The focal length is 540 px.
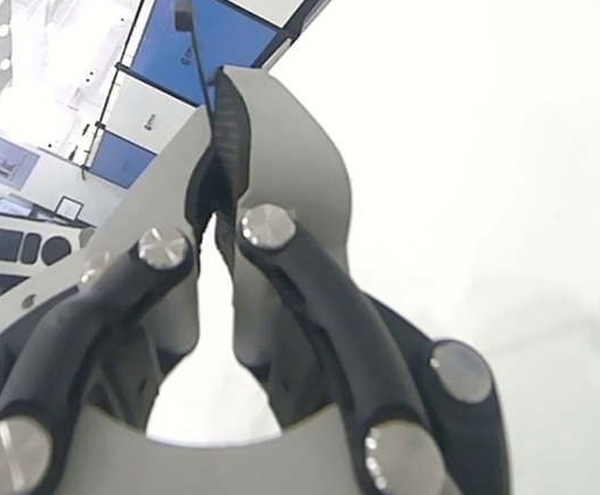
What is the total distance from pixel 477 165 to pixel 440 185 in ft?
0.082

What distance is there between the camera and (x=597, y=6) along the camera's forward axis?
0.217 meters

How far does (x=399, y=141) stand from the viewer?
12.65 inches

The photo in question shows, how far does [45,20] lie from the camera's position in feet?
22.840

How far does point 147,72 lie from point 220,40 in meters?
0.792

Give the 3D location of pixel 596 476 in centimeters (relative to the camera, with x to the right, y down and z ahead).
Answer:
(7.6, 5.5, 16.8)

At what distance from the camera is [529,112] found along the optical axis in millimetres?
233

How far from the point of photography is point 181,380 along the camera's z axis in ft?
1.778

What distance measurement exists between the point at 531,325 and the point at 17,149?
5743 mm

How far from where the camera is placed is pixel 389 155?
0.328m

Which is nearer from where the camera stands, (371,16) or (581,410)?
(581,410)

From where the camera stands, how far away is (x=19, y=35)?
22.507ft

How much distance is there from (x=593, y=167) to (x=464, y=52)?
0.419 ft

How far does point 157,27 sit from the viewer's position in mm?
3275

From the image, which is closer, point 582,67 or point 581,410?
point 581,410

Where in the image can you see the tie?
(188, 29)

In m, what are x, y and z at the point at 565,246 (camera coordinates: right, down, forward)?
(0.091, -0.005, 0.197)
